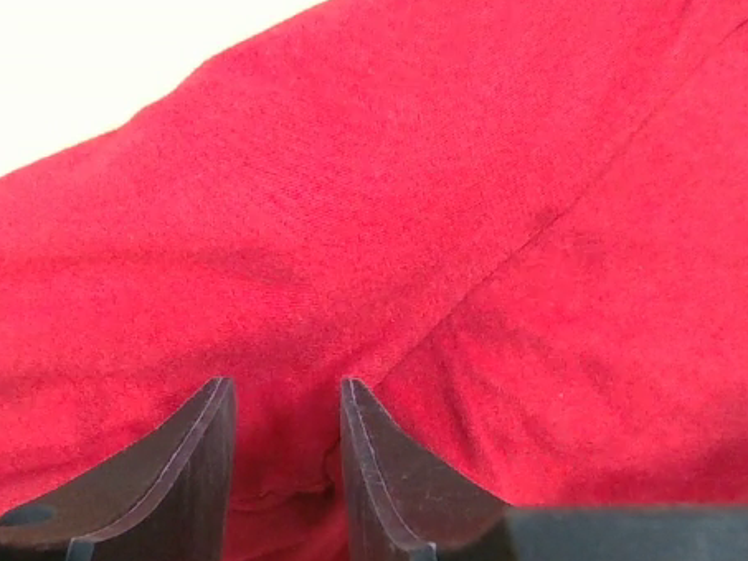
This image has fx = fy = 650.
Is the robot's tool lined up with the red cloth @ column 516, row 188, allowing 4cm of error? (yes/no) no
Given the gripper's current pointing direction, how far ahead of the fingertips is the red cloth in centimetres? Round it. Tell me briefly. About 5cm.
